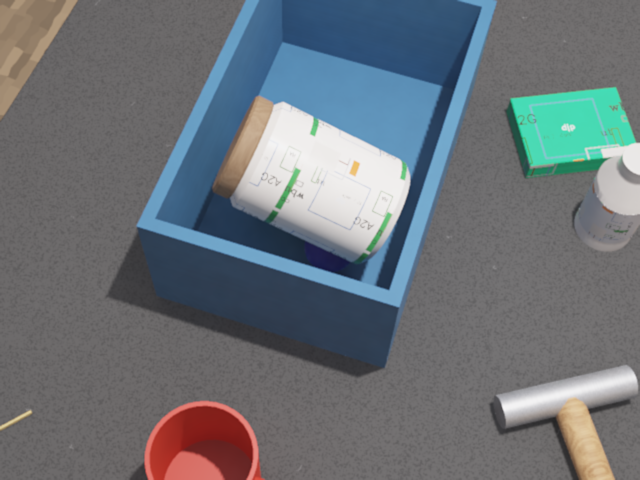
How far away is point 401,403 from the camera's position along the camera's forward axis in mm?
771

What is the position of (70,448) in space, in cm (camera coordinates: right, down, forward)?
(-19.3, 16.1, 74.7)

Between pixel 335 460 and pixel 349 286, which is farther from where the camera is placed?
pixel 335 460

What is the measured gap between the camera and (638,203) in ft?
2.537

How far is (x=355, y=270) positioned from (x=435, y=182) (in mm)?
130

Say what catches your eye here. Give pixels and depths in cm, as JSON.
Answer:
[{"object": "jar", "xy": [313, 180], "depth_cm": 69.5}, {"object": "hammer", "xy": [571, 412], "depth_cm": 74.5}]

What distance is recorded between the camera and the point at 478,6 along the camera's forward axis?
815 millimetres

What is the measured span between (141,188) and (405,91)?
0.866 feet

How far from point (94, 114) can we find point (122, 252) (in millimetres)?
150

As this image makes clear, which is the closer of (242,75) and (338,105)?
(242,75)

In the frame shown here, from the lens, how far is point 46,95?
90.6 cm

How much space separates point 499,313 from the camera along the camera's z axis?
81.1 centimetres

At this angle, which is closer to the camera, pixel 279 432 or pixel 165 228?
pixel 165 228

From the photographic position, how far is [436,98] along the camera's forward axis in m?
0.912

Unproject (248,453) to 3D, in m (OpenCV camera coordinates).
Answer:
(-0.054, 0.162, 0.731)

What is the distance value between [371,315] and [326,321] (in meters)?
0.049

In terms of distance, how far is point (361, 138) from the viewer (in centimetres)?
88.8

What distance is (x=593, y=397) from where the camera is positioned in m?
0.752
